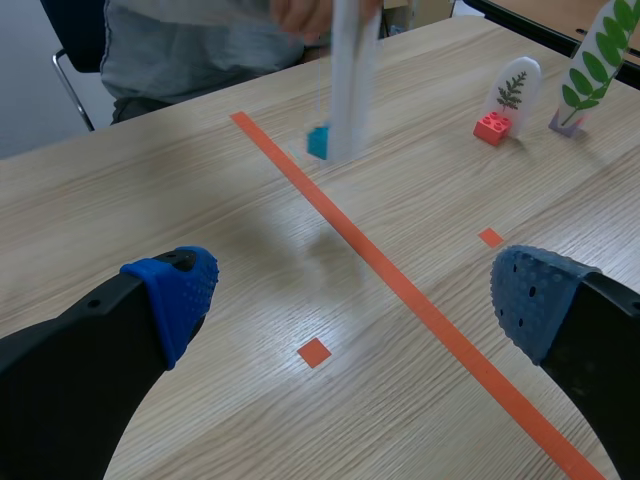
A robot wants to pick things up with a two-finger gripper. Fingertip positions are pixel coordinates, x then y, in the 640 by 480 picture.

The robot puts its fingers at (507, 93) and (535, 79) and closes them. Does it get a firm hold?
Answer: Yes

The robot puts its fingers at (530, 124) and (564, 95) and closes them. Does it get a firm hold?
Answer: No

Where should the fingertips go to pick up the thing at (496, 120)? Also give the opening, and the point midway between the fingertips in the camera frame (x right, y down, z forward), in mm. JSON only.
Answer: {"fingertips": [[488, 71], [549, 99]], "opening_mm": 81, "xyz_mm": [232, -195, 464]}

